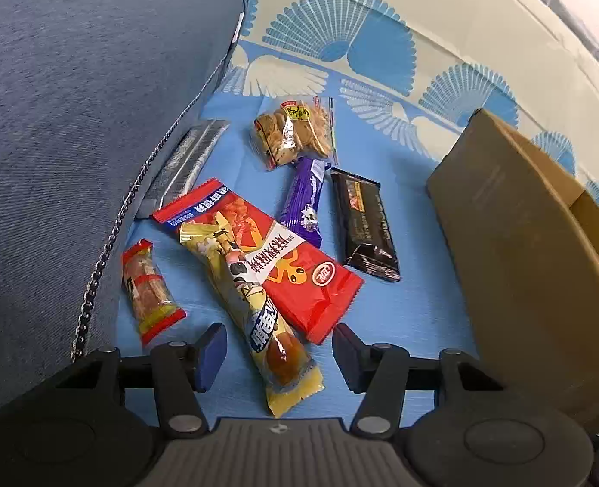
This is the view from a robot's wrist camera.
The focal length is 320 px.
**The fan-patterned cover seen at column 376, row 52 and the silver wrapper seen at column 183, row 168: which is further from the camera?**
the fan-patterned cover

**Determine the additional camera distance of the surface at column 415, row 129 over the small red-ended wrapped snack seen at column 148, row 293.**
36 cm

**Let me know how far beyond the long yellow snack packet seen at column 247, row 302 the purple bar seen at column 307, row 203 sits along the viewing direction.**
8 cm

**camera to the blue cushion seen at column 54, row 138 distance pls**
8 cm

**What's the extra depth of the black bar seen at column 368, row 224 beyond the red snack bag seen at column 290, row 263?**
6 cm

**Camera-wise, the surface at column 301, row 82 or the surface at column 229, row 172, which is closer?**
the surface at column 229, row 172

